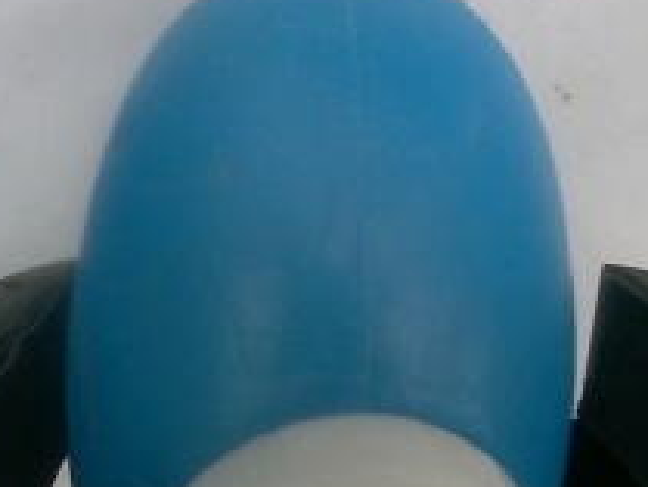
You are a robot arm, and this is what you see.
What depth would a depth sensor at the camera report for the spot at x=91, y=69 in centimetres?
20 cm.
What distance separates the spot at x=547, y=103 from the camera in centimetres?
23 cm.
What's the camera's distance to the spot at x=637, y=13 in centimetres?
22 cm.
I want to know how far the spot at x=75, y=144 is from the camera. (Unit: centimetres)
21 cm.
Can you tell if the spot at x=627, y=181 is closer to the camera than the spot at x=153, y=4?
No.
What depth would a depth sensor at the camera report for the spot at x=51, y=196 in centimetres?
21 cm.
